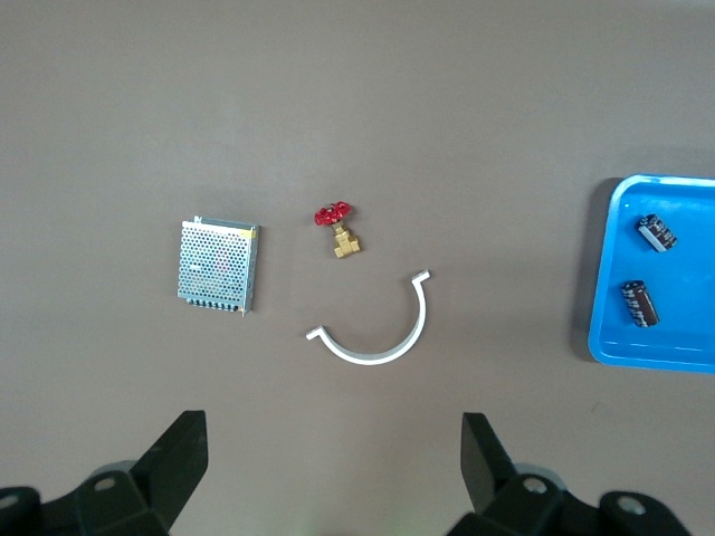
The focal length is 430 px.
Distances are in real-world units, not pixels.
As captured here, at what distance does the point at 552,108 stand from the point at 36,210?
0.764 m

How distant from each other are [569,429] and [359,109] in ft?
1.853

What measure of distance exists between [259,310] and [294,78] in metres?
0.336

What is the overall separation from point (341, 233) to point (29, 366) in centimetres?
54.8

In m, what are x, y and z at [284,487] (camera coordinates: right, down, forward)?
(-0.123, 0.346, 0.693)

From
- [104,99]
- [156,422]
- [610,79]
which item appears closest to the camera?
[610,79]

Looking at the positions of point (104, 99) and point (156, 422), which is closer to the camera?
point (104, 99)

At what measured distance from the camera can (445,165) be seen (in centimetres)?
60.4

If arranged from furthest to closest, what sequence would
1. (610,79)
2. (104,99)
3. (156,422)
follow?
(156,422) > (104,99) > (610,79)

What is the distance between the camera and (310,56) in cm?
59.2

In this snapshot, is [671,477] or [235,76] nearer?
[235,76]

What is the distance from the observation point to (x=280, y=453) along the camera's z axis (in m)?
0.685

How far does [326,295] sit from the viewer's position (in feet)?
2.105

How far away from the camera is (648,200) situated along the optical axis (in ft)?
1.949

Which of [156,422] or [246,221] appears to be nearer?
[246,221]

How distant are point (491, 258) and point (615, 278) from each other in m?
0.178

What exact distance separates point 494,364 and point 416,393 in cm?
12.5

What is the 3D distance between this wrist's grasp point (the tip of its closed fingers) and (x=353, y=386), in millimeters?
509

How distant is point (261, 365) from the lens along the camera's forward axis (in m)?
0.664

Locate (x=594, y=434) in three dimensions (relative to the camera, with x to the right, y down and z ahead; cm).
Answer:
(35.5, 24.6, 65.2)

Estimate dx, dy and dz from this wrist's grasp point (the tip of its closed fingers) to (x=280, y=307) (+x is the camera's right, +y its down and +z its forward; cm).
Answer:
(-10.9, -1.0, 48.4)

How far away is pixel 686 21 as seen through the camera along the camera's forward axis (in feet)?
1.839

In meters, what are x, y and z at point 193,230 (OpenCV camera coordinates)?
(-0.234, -0.059, 0.604)

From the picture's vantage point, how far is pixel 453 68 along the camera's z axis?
23.01 inches

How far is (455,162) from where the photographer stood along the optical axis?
0.603 m

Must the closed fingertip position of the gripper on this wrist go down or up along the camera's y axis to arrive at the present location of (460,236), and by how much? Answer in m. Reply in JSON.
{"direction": "up", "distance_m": 0.114}

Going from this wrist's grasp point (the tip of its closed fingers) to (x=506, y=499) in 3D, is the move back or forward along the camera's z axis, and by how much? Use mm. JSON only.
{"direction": "back", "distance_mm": 64}
